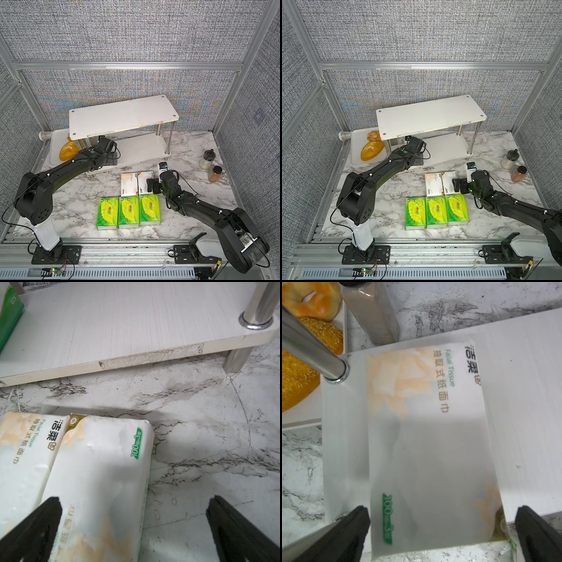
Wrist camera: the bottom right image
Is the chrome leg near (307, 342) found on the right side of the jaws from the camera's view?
No.
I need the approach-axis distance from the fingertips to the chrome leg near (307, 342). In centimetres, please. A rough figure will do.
8
